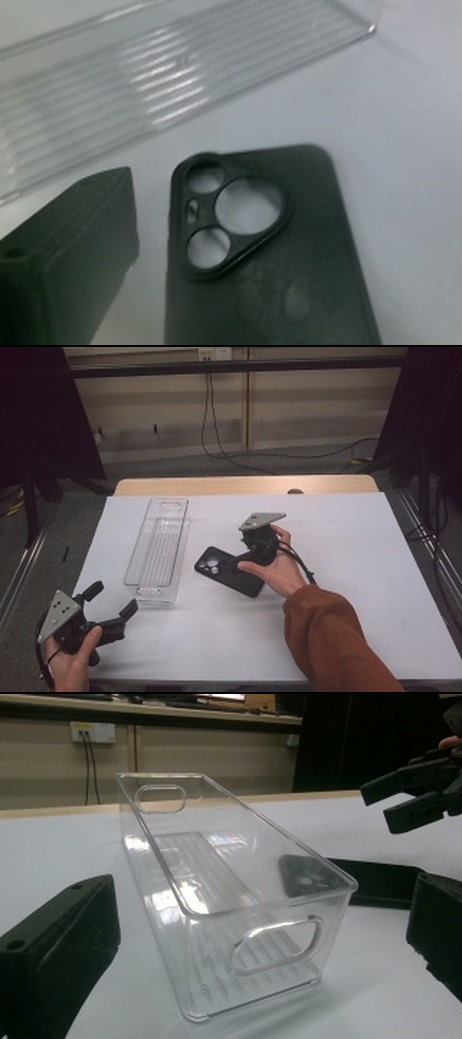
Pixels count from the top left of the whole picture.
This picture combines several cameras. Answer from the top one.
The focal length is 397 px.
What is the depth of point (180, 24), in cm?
28.4
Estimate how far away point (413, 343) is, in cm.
14.7
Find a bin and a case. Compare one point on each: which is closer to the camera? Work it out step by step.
Bin: pixel (138, 68), depth ≈ 25.4 cm
Case: pixel (270, 267), depth ≈ 15.5 cm
Comparison: 15.5 < 25.4
Closer to the camera: case
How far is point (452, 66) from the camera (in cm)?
24.1
